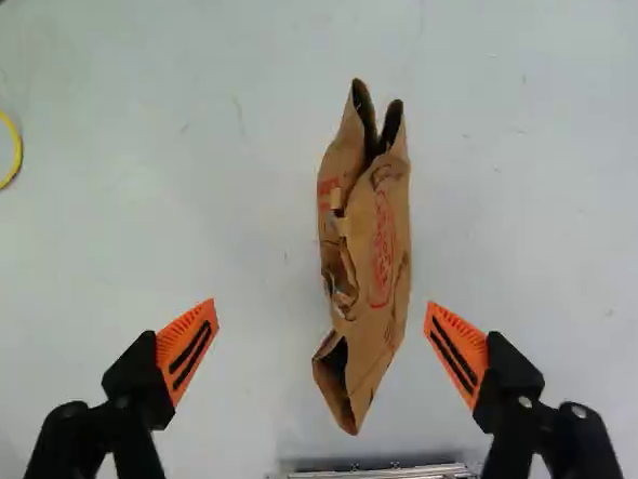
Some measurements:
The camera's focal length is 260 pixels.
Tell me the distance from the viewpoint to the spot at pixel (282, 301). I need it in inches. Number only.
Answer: 24.0
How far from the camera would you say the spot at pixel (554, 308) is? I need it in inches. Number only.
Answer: 22.2
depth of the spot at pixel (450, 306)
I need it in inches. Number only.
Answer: 23.0
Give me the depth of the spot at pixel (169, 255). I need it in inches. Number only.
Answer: 24.2
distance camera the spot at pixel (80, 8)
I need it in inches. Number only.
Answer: 22.1
